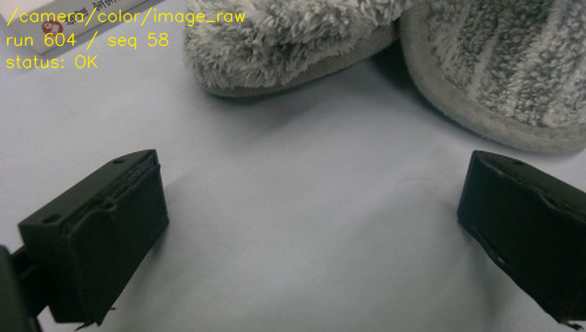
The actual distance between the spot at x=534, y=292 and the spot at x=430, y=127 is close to 62 mm.
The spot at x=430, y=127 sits 111 mm from the camera.
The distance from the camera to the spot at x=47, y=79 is 118 mm.
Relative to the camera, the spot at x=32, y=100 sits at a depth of 115 mm.
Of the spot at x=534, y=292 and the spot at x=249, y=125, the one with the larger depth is the spot at x=249, y=125.
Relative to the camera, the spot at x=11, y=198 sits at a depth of 101 mm.
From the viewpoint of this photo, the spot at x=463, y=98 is 110 mm away.
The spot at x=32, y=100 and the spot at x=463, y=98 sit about 163 mm from each other.
